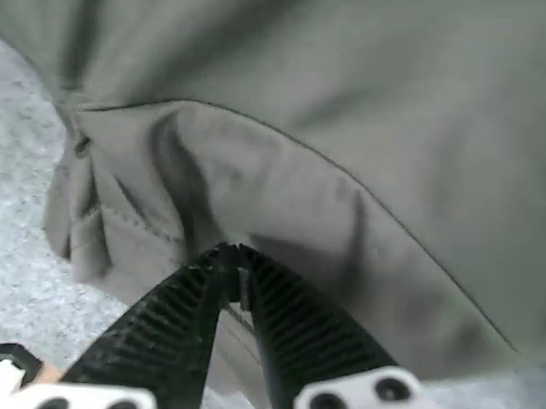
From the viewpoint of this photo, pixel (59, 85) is 116 mm away.
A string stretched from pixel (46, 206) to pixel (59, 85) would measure 43 mm.
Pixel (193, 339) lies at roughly 92 mm from the camera.
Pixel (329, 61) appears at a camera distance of 108 mm.
